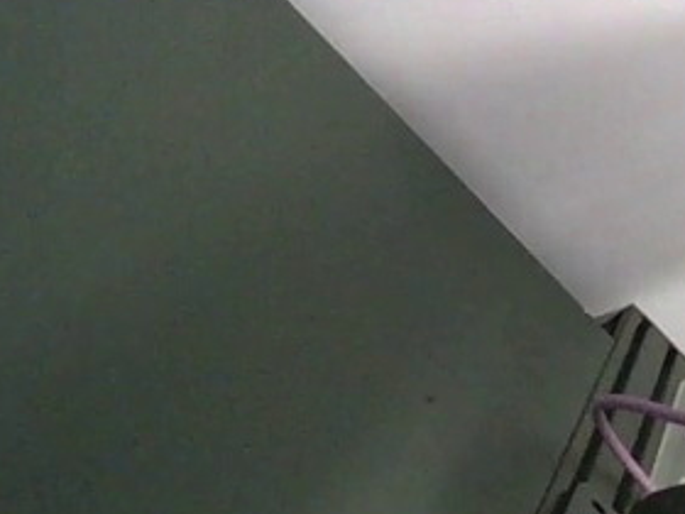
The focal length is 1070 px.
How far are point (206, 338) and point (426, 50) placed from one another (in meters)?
0.312

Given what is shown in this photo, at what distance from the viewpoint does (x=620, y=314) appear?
73.3 cm

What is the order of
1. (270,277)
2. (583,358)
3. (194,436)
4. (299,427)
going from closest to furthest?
1. (194,436)
2. (299,427)
3. (270,277)
4. (583,358)

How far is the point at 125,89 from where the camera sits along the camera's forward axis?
55.5 centimetres

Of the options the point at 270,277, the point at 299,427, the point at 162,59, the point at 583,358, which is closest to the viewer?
the point at 299,427

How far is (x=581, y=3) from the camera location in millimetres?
659

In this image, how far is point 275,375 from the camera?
0.494 m

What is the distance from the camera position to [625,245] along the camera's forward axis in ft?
2.328

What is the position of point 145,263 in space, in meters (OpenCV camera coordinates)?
(-0.086, 0.003, 0.490)

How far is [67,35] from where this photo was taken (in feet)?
1.822

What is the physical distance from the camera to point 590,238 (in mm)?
718

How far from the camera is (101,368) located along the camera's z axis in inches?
17.31

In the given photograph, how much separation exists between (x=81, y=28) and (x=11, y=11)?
38mm

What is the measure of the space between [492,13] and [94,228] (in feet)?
1.058

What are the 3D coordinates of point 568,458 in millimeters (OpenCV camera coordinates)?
(128, 114, 589)

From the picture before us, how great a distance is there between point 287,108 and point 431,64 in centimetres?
13.1

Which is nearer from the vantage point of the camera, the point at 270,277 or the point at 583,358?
the point at 270,277

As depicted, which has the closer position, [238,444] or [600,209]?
[238,444]

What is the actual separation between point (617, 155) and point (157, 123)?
303 mm

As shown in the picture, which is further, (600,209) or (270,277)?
(600,209)

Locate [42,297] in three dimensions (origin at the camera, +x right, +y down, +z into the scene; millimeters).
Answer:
(-118, 16, 444)

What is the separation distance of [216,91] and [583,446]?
0.289 m

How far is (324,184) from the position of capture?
61.0 cm
